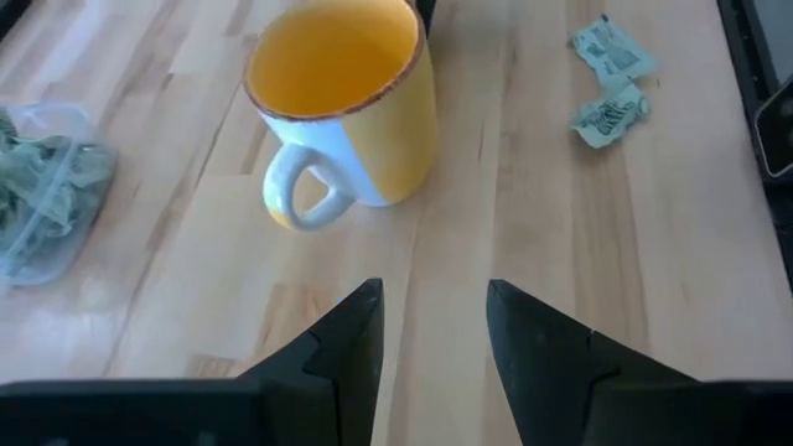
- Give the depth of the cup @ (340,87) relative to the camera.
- ~0.230 m
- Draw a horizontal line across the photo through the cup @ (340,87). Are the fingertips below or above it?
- below
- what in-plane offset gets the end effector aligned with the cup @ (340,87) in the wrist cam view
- left: 0.045 m; up: 0.052 m
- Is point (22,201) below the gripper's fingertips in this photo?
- no
